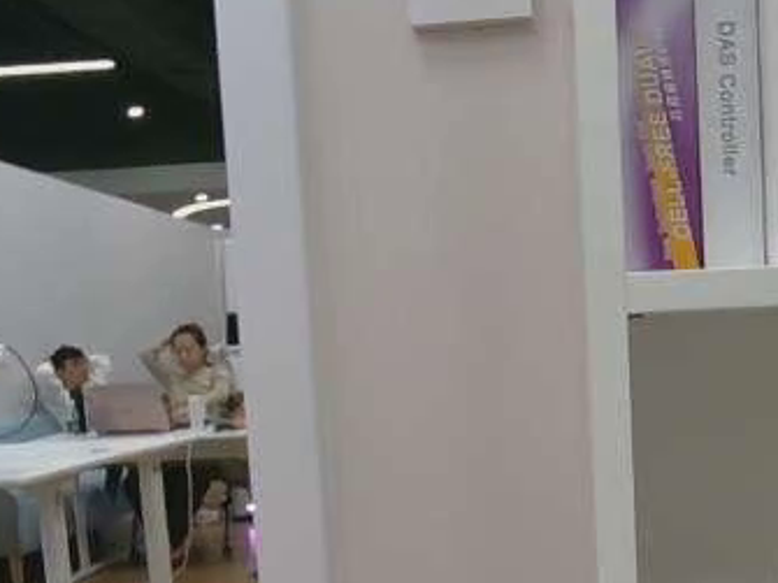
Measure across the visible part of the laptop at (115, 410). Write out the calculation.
Actual size ≈ 34.6 cm
Edges: (85, 413), (164, 406)
Size in pixels = sqrt((164 - 85)^2 + (413 - 406)^2) = 79 px
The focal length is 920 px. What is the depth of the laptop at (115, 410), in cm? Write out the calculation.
Distance = focal length * actual size / size in pixels = 920 * 34.6 / 79 = 402.9 cm
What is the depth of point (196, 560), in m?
4.279
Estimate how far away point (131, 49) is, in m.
5.490
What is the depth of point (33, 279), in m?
4.784
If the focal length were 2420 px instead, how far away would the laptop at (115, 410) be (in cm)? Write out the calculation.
Distance = focal length * actual size / size in pixels = 2420 * 34.6 / 79 = 1059.9 cm
